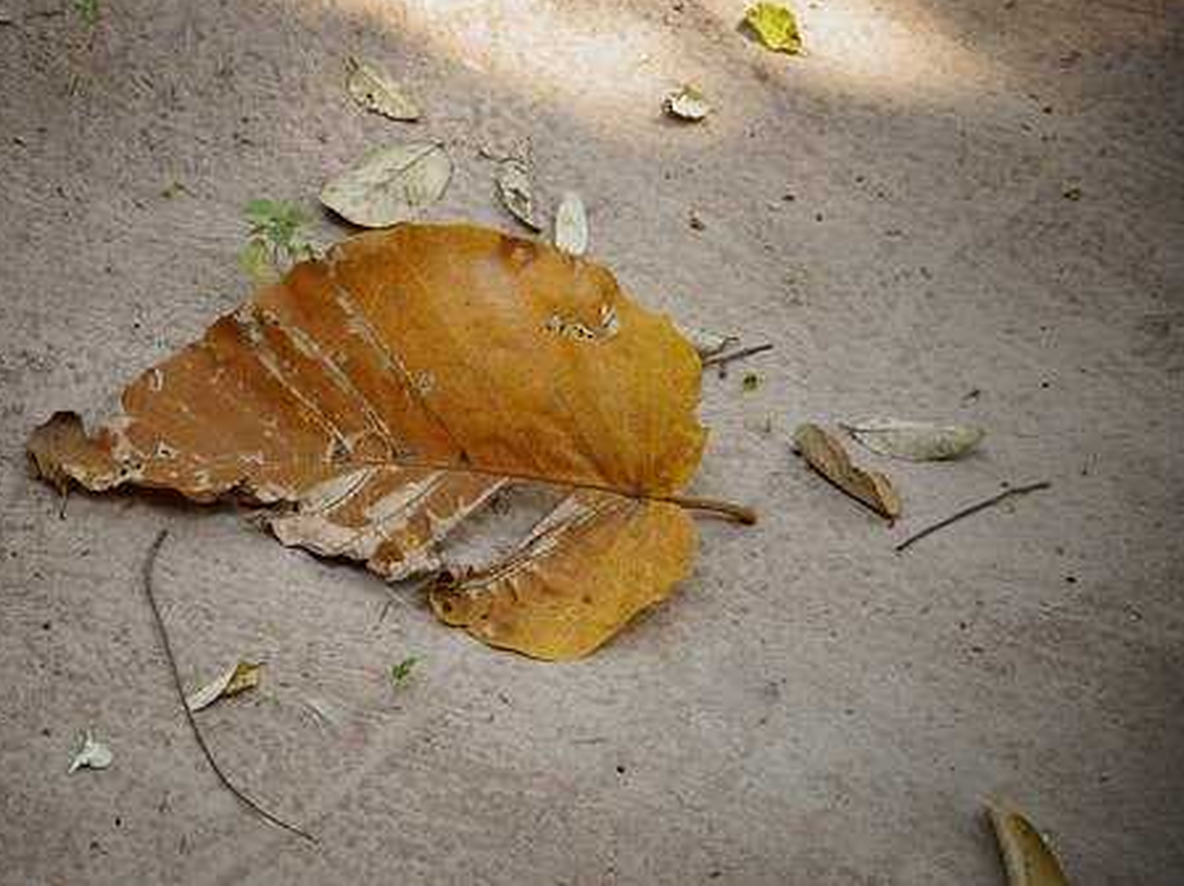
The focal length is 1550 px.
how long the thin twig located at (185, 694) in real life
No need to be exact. 4 inches
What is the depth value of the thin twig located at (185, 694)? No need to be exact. 18 inches
